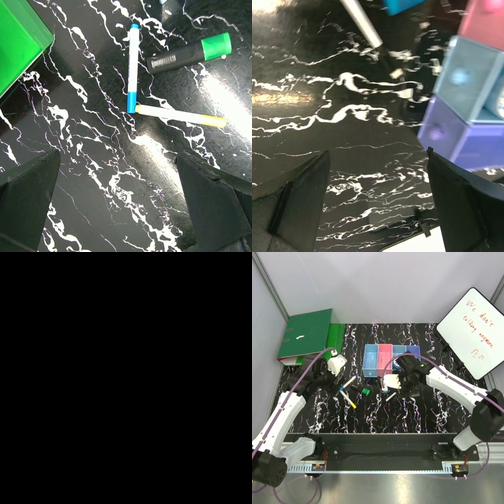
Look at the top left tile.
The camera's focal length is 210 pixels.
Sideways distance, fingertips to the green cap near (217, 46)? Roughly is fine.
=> right: 121 millimetres
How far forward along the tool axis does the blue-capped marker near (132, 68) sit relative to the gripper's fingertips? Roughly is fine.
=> 169 millimetres
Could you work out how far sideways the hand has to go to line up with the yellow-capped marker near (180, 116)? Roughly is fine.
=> right: 85 millimetres
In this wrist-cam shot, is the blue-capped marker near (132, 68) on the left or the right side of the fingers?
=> right
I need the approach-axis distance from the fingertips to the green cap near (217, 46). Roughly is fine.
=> 160 millimetres
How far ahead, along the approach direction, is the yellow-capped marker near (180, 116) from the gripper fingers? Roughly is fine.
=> 117 millimetres
